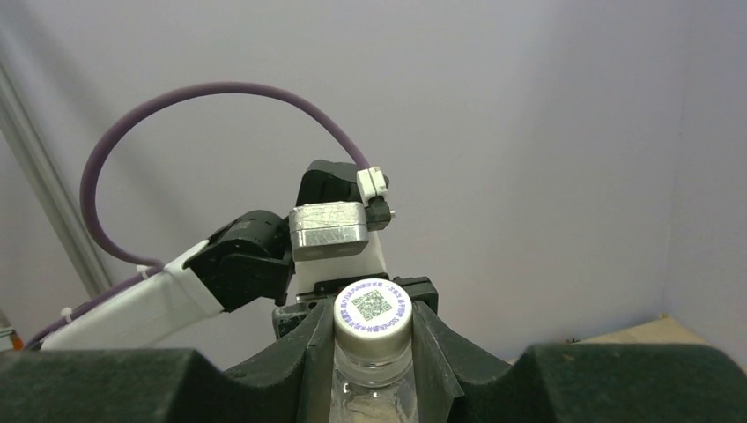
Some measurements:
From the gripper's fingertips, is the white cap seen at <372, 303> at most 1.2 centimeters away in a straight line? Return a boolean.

False

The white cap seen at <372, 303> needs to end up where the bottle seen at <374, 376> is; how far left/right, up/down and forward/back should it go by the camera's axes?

0.1 centimeters right, 2.3 centimeters down, 0.2 centimeters back

